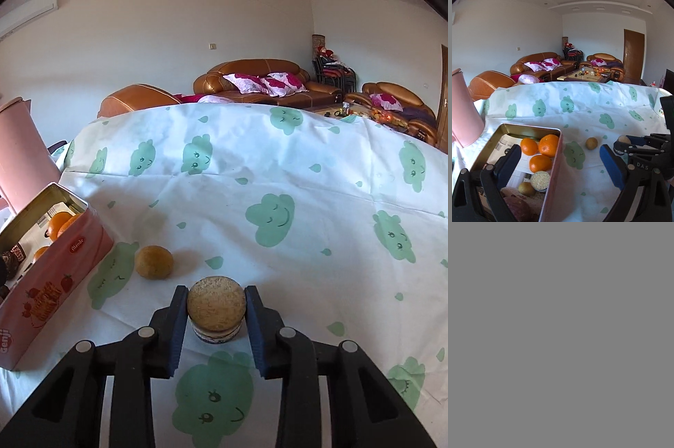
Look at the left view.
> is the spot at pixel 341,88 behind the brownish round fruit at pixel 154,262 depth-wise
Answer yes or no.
yes
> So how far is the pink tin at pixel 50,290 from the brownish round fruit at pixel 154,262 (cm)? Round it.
It comes to 10 centimeters.
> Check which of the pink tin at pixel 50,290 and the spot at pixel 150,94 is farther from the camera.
Farther: the spot at pixel 150,94
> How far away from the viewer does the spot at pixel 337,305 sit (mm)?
Depth: 123 millimeters.
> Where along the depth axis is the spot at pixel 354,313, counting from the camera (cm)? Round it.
Close to 12 centimeters.
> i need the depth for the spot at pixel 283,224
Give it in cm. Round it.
About 18 centimeters.
